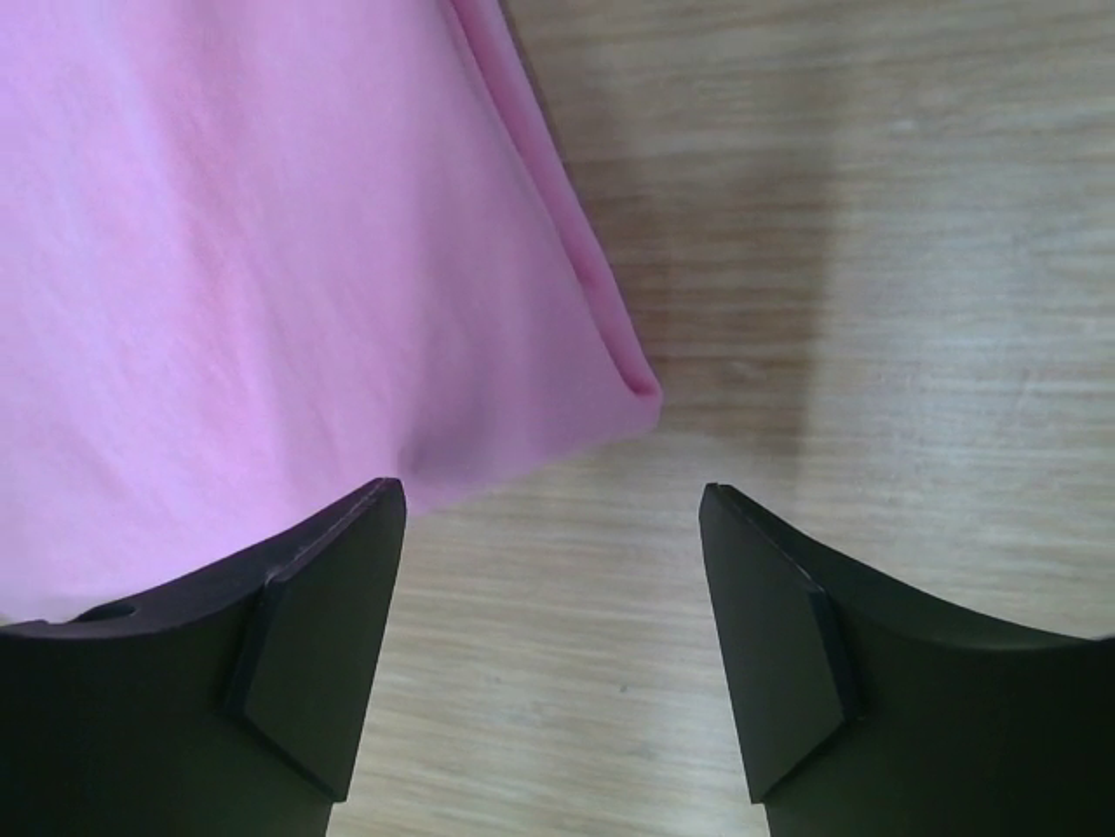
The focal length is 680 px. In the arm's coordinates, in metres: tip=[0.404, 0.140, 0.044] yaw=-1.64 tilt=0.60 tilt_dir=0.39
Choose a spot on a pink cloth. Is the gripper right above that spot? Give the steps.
Pink cloth: pixel (304, 269)
Going straight down, the gripper lands at: (580, 453)
Gap right in the image ~ -0.064 m
Gap up in the image ~ 0.046 m
Image right, in the arm's axes = (cos(yaw), sin(yaw)) = (cos(-1.64), sin(-1.64)) = (-0.069, -0.998)
Image up, in the arm's axes = (-sin(yaw), cos(yaw)) = (0.998, -0.069)
Move = gap right * image right + gap up * image up = -0.064 * (-0.069, -0.998) + 0.046 * (0.998, -0.069) = (0.050, 0.061) m
Goal = tip + move = (0.404, 0.140) + (0.050, 0.061) = (0.454, 0.201) m
Distance to move = sqrt(0.050**2 + 0.061**2) = 0.079 m
Lined up (within 0.02 m)? 0.079 >= 0.02, so no
